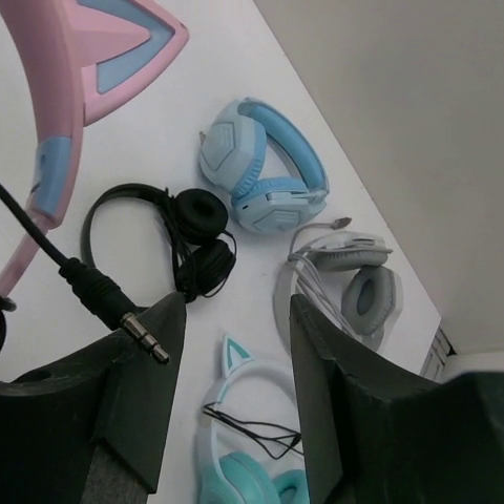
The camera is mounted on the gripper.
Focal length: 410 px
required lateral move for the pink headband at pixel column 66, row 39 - Left.
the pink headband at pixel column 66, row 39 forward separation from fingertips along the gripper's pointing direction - 0.037 meters.
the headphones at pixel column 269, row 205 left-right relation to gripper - Right.
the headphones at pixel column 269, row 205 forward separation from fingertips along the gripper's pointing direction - 0.287 meters.
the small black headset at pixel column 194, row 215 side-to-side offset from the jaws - 0.061 meters left.
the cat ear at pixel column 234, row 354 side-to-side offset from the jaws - 0.015 meters left.
